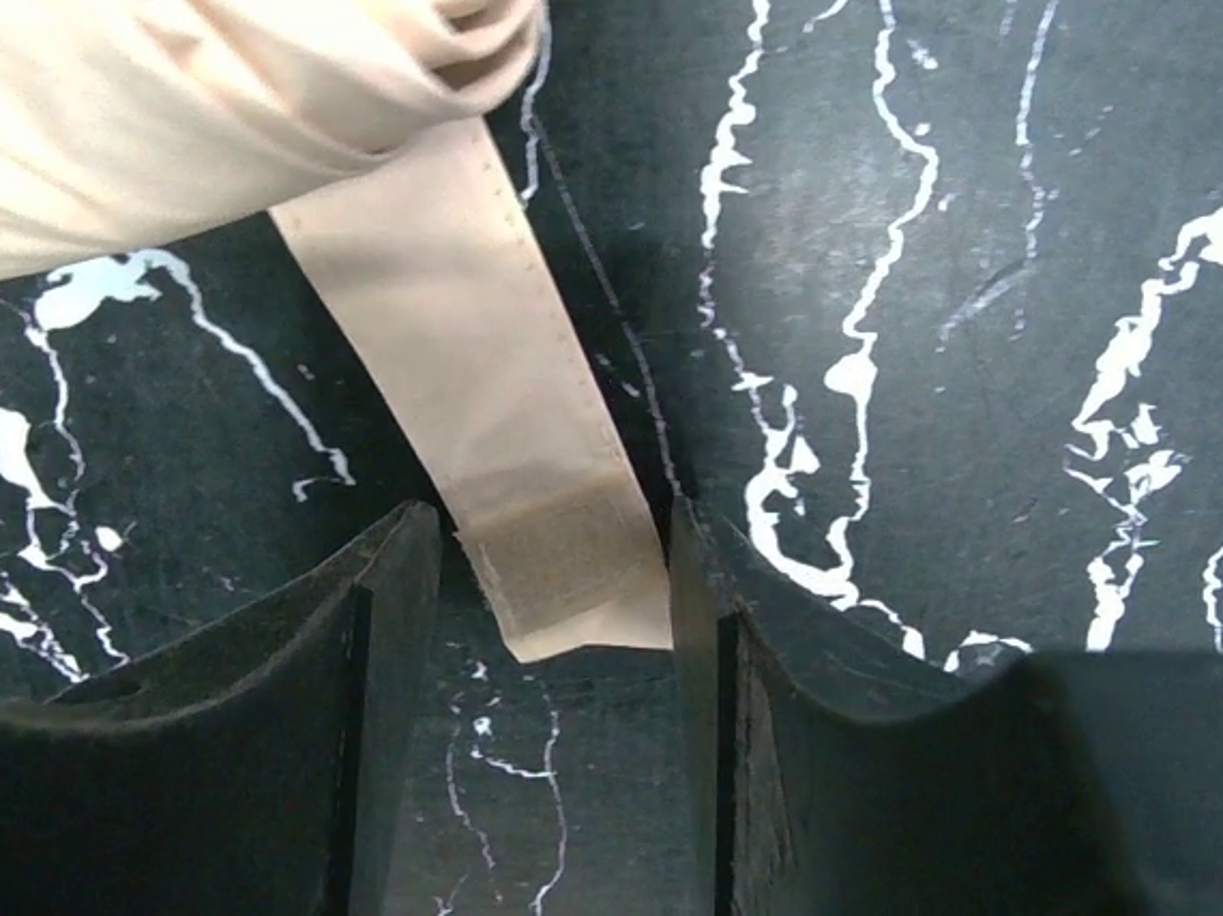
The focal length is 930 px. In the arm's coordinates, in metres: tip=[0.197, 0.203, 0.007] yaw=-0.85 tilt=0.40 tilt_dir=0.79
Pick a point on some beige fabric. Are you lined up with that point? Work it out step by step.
Beige fabric: pixel (22, 78)
Where the gripper would land: (546, 520)
Error right in the picture ≈ -0.033 m
Error up in the picture ≈ 0.074 m
Picture right, in the arm's axes = (cos(yaw), sin(yaw)) = (cos(-0.85), sin(-0.85)) = (0.660, -0.751)
Picture up, in the arm's axes = (-sin(yaw), cos(yaw)) = (0.751, 0.660)
Move = error right · picture right + error up · picture up = -0.033 · (0.660, -0.751) + 0.074 · (0.751, 0.660) = (0.034, 0.074) m
New position = tip + move = (0.197, 0.203) + (0.034, 0.074) = (0.231, 0.277) m
Distance to move = √(0.034² + 0.074²) = 0.081 m
Lined up (within 0.02 m)? 0.081 ≥ 0.02, so no
